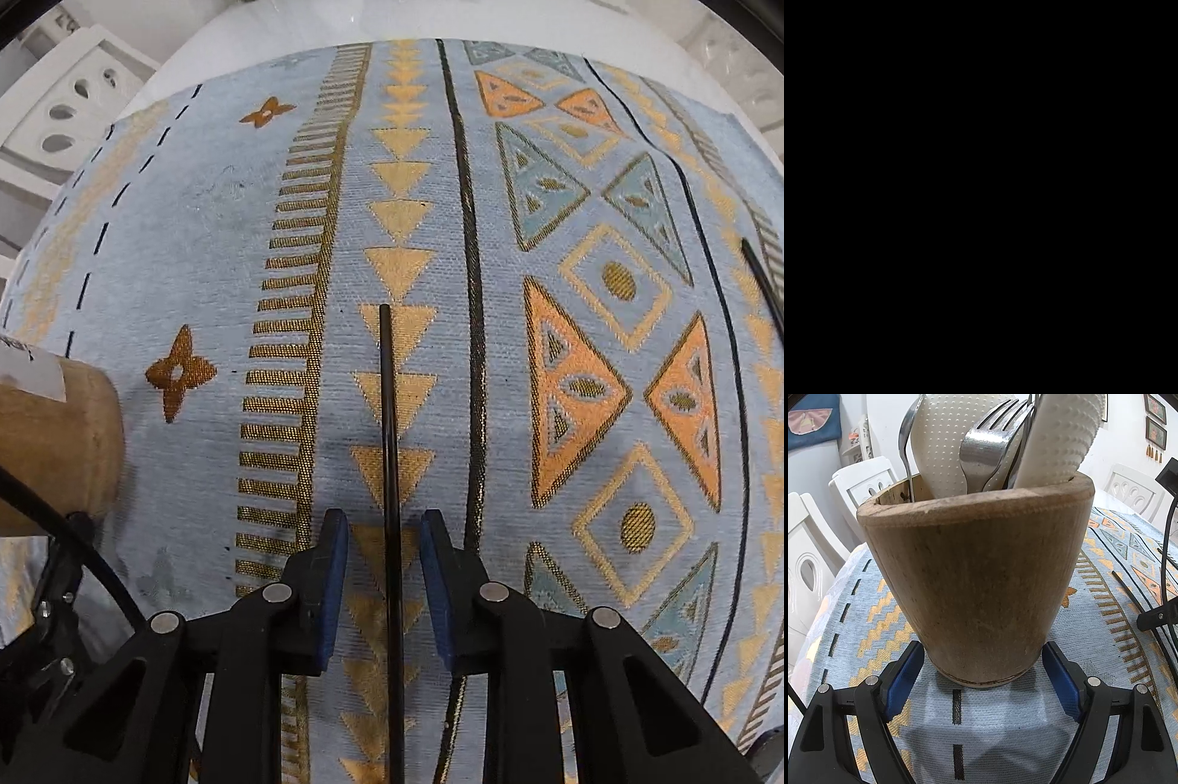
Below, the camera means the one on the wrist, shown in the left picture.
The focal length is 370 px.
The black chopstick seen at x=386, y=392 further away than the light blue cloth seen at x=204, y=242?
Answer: Nope.
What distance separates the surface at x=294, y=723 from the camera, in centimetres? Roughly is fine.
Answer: 10 cm.
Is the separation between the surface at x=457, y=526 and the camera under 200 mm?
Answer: Yep.
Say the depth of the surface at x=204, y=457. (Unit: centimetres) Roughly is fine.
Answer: 14 cm.
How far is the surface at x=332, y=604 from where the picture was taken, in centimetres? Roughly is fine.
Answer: 8 cm.
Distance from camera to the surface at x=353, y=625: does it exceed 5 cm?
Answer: Yep.
